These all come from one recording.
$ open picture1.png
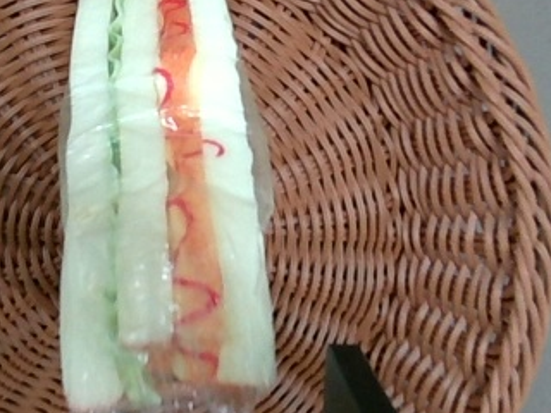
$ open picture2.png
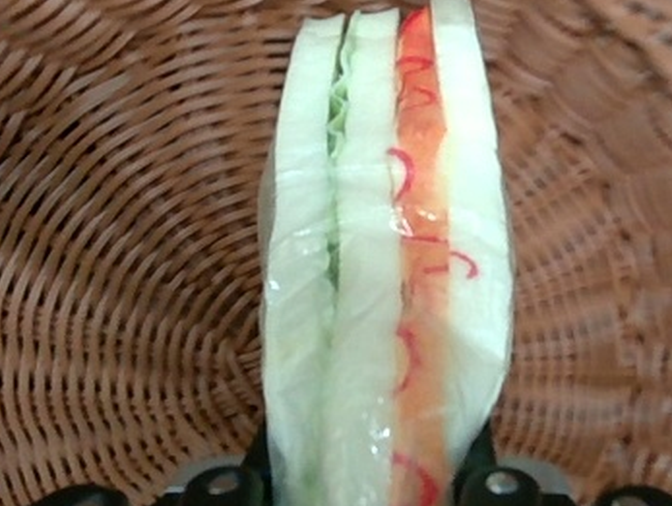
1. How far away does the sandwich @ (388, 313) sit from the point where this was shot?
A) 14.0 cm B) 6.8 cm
A)
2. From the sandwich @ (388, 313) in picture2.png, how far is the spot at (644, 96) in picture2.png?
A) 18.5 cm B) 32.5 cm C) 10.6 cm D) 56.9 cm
C)
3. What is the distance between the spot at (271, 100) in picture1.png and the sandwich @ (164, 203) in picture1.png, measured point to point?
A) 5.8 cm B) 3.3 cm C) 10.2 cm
C)
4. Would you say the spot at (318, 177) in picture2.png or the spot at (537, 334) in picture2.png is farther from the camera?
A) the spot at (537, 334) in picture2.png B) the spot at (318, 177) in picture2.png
A)
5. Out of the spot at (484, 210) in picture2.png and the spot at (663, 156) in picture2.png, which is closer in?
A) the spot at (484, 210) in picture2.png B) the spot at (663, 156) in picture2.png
A)
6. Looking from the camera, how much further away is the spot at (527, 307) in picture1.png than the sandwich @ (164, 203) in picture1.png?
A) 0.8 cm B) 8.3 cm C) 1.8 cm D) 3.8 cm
B)
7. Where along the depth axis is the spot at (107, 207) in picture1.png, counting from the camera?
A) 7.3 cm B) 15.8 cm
B)
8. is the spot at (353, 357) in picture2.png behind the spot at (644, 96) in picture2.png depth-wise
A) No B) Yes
A)
